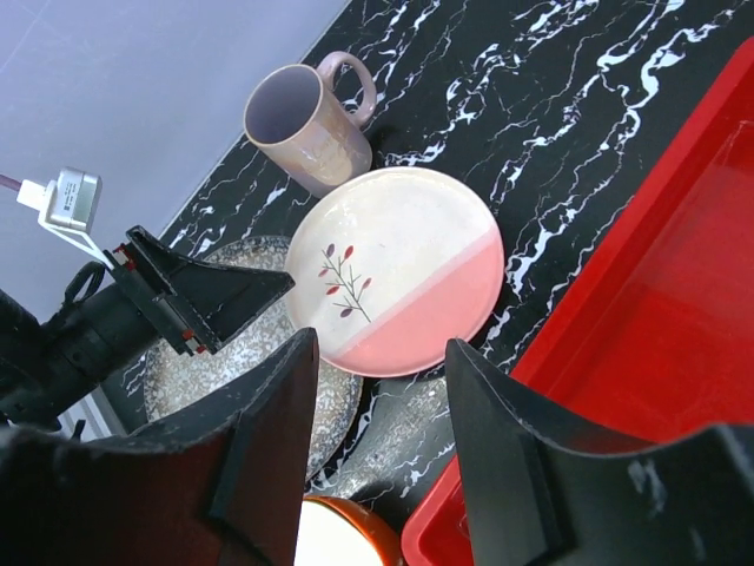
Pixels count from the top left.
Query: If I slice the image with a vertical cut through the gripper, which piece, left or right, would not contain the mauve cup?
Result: right
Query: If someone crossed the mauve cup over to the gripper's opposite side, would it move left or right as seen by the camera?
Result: right
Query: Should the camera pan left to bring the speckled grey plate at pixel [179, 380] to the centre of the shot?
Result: yes
